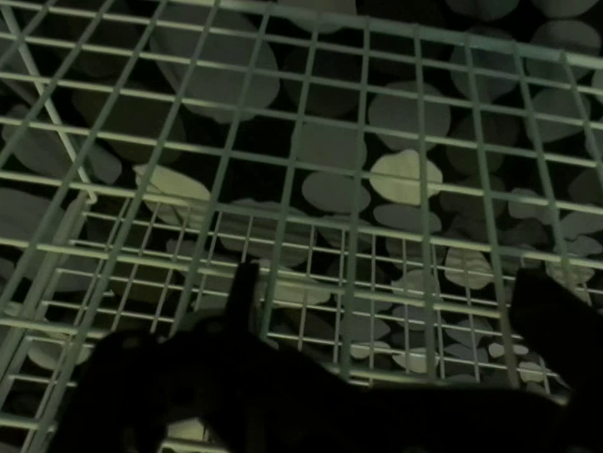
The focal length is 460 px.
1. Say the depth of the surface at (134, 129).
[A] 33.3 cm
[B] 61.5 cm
A
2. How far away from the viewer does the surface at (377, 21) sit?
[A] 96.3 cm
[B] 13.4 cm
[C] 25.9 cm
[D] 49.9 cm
C
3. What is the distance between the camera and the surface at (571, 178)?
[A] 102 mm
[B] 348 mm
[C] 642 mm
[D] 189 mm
B
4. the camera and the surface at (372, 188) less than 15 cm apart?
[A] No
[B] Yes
A
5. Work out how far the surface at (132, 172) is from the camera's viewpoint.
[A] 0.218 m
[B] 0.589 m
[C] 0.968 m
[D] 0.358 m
D
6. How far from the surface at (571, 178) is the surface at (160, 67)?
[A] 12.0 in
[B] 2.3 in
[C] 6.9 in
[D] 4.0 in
A
